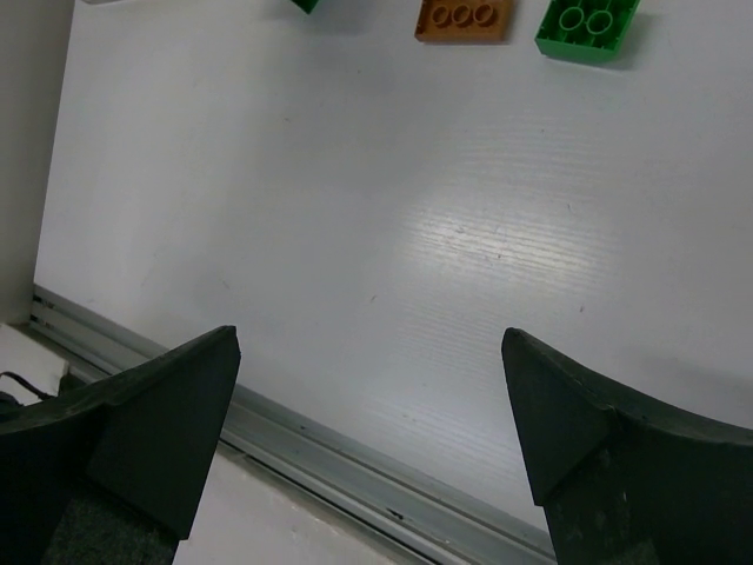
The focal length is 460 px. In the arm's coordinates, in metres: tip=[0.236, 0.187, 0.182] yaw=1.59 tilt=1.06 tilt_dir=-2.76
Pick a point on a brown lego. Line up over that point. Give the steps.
Brown lego: pixel (445, 20)
Going straight down, the gripper lands at: (522, 329)
Offset right in the picture: about -0.043 m
Offset up in the picture: about 0.209 m
Picture right, in the arm's axes = (cos(yaw), sin(yaw)) = (cos(1.59), sin(1.59)) = (-0.019, 1.000)
Picture up, in the arm's axes = (-sin(yaw), cos(yaw)) = (-1.000, -0.019)
Move = offset right * picture right + offset up * picture up = -0.043 * (-0.019, 1.000) + 0.209 * (-1.000, -0.019) = (-0.208, -0.047) m
Goal = tip + move = (0.236, 0.187) + (-0.208, -0.047) = (0.028, 0.140) m
Distance to move = sqrt((-0.208)^2 + (-0.047)^2) = 0.213 m
Lined up before the move (within 0.02 m)? 0.213 >= 0.02, so no
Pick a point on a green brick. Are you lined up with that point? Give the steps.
Green brick: pixel (581, 30)
Going straight down, the gripper lands at: (522, 329)
Offset right in the picture: about 0.044 m
Offset up in the picture: about 0.170 m
Picture right, in the arm's axes = (cos(yaw), sin(yaw)) = (cos(1.59), sin(1.59)) = (-0.019, 1.000)
Picture up, in the arm's axes = (-sin(yaw), cos(yaw)) = (-1.000, -0.019)
Move = offset right * picture right + offset up * picture up = 0.044 * (-0.019, 1.000) + 0.170 * (-1.000, -0.019) = (-0.171, 0.041) m
Goal = tip + move = (0.236, 0.187) + (-0.171, 0.041) = (0.065, 0.228) m
Distance to move = sqrt((-0.171)^2 + 0.041^2) = 0.176 m
Lined up (within 0.02 m)? 0.176 >= 0.02, so no
